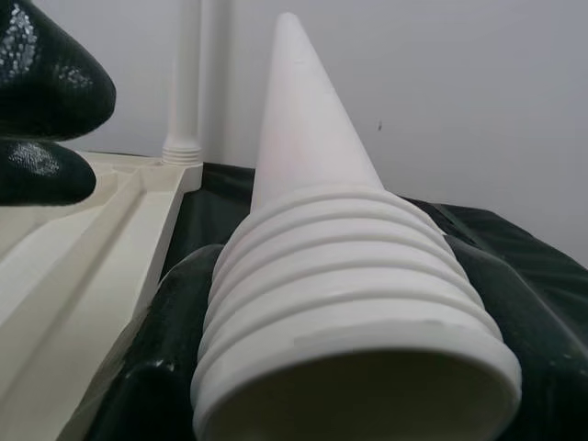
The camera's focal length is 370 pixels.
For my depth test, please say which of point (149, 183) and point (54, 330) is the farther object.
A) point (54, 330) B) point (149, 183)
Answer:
B
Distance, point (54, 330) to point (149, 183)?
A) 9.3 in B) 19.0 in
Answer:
A
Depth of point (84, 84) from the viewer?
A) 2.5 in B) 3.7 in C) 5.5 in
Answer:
A
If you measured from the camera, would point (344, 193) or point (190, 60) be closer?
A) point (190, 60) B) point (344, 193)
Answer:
B
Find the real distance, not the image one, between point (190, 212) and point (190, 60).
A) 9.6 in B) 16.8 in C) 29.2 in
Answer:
A
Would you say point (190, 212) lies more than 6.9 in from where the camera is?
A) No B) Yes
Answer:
B
